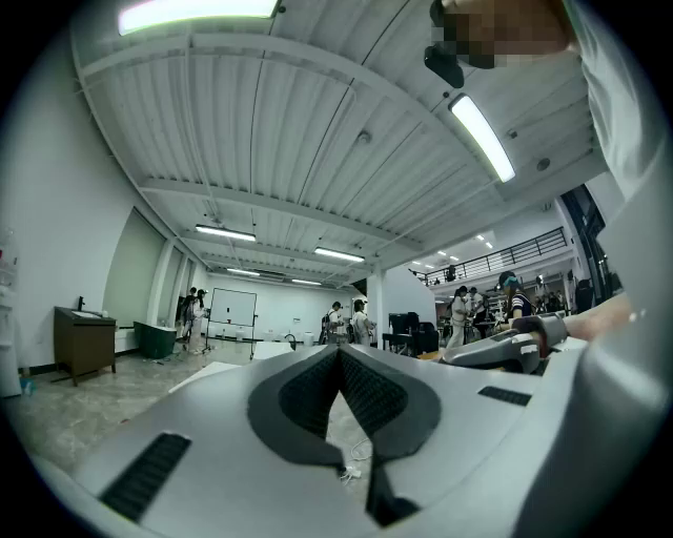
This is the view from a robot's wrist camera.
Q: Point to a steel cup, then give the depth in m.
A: not in this picture
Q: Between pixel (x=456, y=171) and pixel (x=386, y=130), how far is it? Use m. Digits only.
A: 1.16
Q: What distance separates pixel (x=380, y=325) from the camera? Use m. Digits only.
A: 4.51
